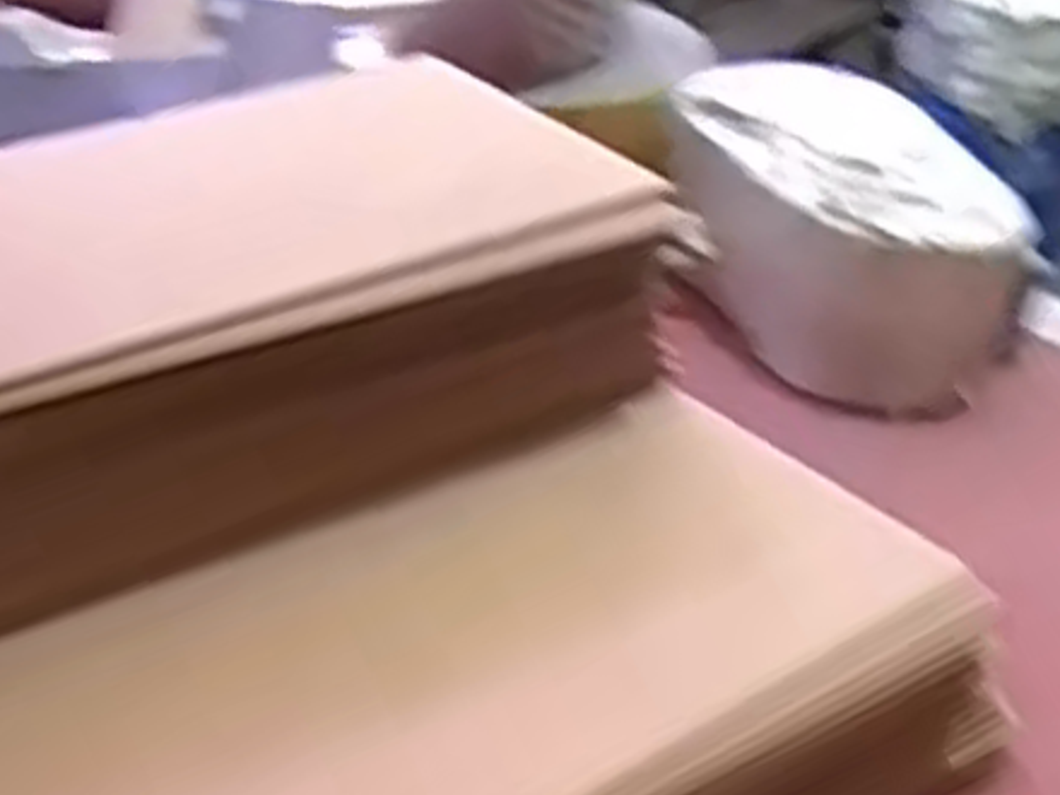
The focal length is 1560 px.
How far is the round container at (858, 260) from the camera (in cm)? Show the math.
Edges: (699, 269), (1043, 269)
Physical size ≈ 23.6 cm
Size in the image = 1043 − 699 = 344 px
Distance = focal length × physical size / size in the image = 1560 × 23.6 / 344 = 107.0 cm
